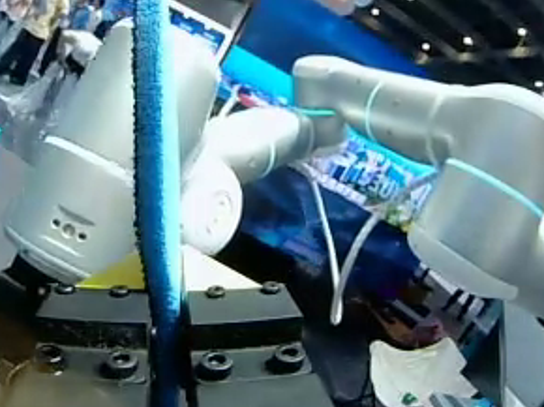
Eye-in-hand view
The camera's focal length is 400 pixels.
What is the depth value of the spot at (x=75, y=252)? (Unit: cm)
22.3
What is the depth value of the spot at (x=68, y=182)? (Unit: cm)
22.1
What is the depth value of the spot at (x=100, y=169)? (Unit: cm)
22.6
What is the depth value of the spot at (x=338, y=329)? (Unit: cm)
299.8
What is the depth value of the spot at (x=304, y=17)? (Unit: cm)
218.2
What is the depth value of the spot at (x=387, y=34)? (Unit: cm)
616.2
